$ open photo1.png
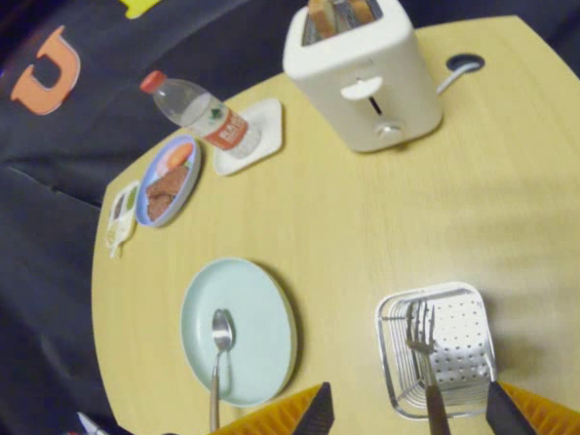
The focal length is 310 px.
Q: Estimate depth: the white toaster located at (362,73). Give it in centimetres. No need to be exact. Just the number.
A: 25
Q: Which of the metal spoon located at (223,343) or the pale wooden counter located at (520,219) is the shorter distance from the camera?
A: pale wooden counter
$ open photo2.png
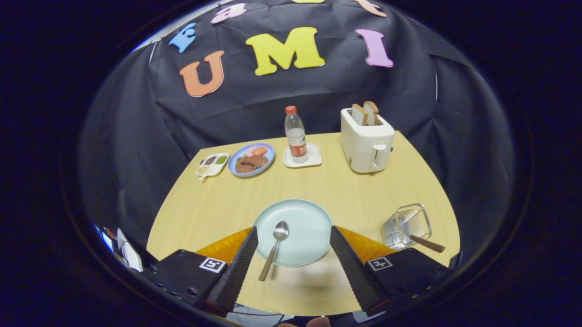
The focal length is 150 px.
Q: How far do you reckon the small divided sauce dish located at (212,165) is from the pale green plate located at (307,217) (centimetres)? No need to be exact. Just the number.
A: 51
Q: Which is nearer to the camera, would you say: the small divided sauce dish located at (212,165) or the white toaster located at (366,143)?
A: white toaster
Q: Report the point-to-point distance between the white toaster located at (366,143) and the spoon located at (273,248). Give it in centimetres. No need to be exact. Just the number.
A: 39
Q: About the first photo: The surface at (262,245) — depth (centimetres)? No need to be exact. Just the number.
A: 42
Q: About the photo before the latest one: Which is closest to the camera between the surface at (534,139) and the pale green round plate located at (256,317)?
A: surface at (534,139)
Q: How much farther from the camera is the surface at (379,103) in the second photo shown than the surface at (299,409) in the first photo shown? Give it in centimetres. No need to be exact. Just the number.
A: 52
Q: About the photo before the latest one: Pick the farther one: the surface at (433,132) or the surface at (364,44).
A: surface at (433,132)
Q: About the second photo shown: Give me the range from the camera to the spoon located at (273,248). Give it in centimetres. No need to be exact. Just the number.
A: 29
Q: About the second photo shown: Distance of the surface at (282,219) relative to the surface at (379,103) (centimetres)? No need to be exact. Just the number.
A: 79
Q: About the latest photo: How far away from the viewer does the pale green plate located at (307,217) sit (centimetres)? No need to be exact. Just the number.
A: 36
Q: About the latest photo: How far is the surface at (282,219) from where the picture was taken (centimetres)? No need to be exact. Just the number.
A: 36
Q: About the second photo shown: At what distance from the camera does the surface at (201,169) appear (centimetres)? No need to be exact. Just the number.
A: 59
